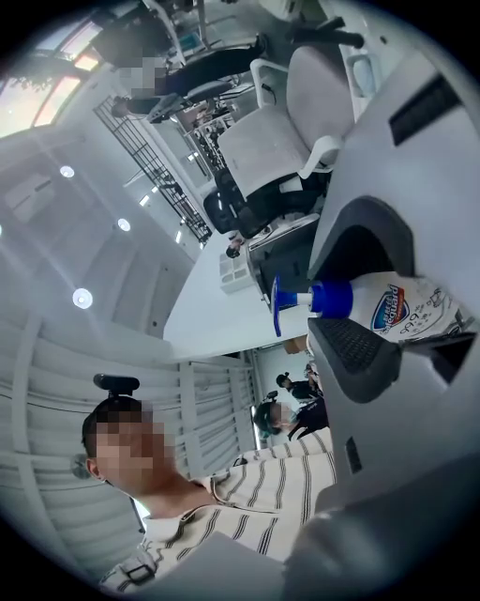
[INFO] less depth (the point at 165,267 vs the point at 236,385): point at 236,385
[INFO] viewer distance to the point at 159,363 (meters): 1.69
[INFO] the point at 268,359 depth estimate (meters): 3.88
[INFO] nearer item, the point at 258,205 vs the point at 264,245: point at 258,205
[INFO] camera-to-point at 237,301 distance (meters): 2.63
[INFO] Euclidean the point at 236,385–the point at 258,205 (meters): 3.50
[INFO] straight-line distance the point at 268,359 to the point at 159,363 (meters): 3.03
